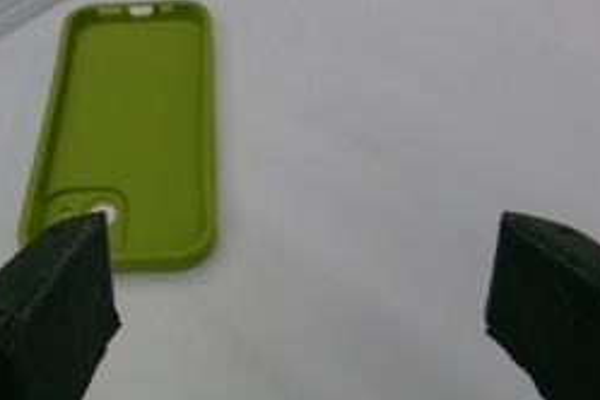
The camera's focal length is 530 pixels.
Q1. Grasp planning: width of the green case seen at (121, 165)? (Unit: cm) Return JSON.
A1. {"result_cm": 7.7}

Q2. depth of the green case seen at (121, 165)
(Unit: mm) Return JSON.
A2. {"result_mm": 232}

